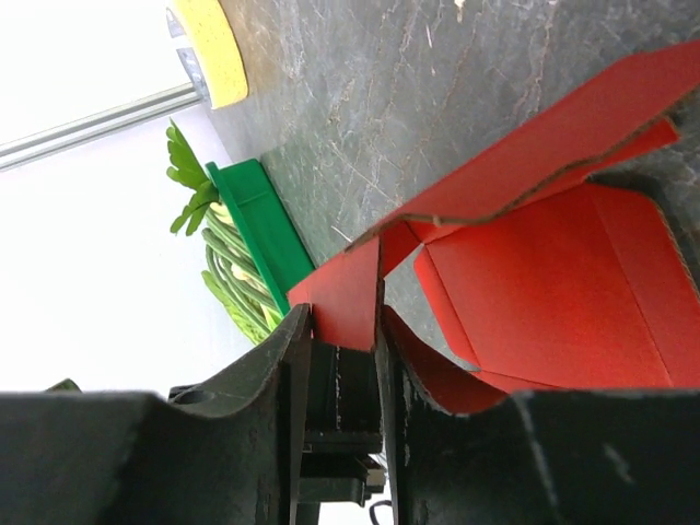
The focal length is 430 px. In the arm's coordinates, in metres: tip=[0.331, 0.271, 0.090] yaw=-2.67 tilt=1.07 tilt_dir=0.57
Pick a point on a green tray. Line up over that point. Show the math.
Green tray: at (248, 196)
Going straight down, the gripper lands at: (505, 233)
Offset right in the image ~ -0.302 m
Offset up in the image ~ -0.238 m (measured parallel to the ground, though from here the point appears above the landing spot)
Image right, in the arm's axes = (cos(yaw), sin(yaw)) = (cos(-2.67), sin(-2.67)) = (-0.891, -0.454)
Image up, in the arm's axes = (-sin(yaw), cos(yaw)) = (0.454, -0.891)
Move = offset right * image right + offset up * image up = -0.302 * (-0.891, -0.454) + (-0.238) * (0.454, -0.891) = (0.161, 0.349) m
Goal = tip + move = (0.331, 0.271) + (0.161, 0.349) = (0.492, 0.620) m
Length of the move = sqrt(0.161**2 + 0.349**2) = 0.384 m
Already lined up (within 0.02 m)? 0.384 >= 0.02, so no
